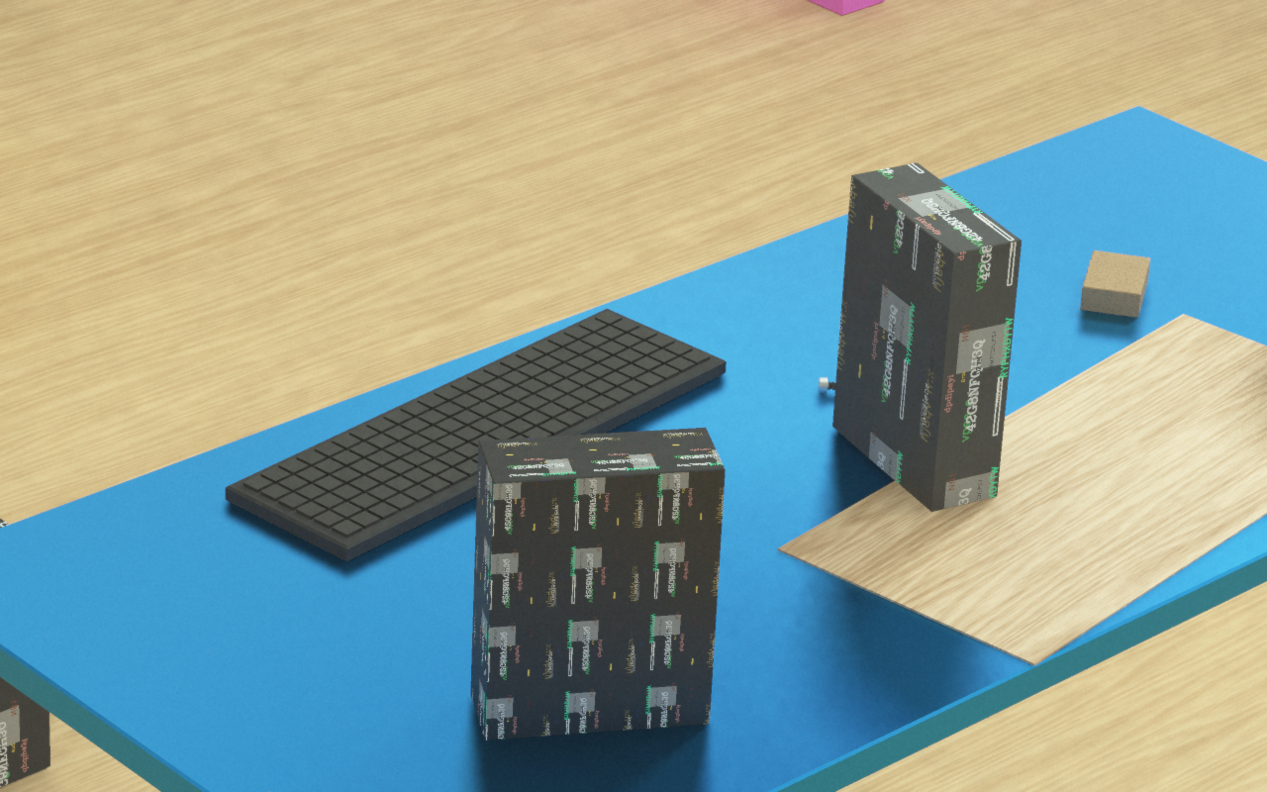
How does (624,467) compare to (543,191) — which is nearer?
(624,467)

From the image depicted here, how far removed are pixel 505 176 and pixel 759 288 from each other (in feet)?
7.138

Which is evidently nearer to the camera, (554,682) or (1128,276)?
(554,682)

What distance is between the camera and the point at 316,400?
16.875 ft

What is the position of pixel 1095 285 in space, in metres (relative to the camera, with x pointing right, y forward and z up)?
(0.387, 3.565, 0.093)

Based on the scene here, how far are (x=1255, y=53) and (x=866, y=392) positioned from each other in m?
3.044

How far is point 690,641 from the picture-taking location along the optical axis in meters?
2.938

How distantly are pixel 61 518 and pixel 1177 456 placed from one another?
0.873 metres

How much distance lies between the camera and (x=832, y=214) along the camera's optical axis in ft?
18.609

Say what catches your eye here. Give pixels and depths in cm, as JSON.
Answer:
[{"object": "box", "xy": [595, 582], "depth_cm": 289.9}]

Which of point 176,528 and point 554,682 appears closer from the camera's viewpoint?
point 554,682

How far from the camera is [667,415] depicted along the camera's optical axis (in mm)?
3376

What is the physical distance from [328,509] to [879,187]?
486 millimetres

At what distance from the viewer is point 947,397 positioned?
10.525 ft

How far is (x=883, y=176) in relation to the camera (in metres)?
3.262

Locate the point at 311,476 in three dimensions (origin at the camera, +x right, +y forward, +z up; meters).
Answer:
(-0.245, 3.227, -0.061)

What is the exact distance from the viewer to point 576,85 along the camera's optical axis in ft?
19.715

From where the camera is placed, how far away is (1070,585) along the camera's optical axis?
124.54 inches
